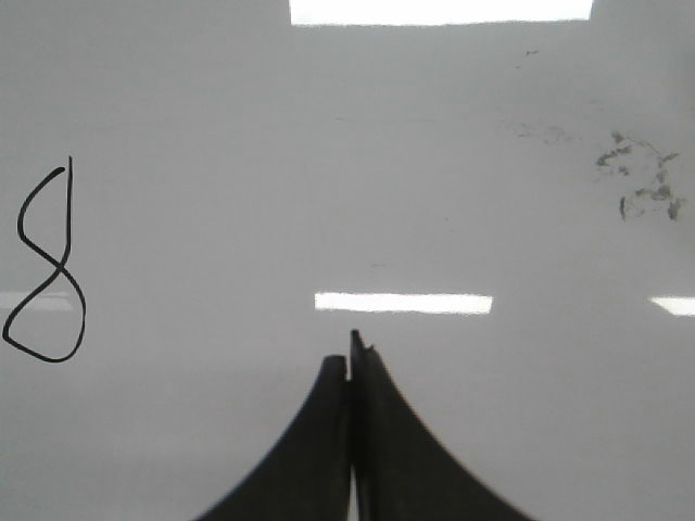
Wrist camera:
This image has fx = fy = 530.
The estimated depth of pixel (605, 179) from the camera is 34.1 centimetres.
The distance between the lens and pixel (70, 346) is 34.0 centimetres.
A straight line from pixel (139, 162) to pixel (252, 55) would be 10.4 centimetres long.
The camera depth at pixel (252, 55) is 36.4 centimetres.
Seen from the camera, pixel (33, 372) lies at a depth of 33.9 centimetres.
The direct distance between pixel (33, 372) and pixel (70, 346) works out to 2.7 centimetres.
Measured point to point, pixel (605, 179) and pixel (100, 296) are 33.0 centimetres apart.
In camera coordinates, pixel (139, 162) has a depth of 35.7 centimetres.
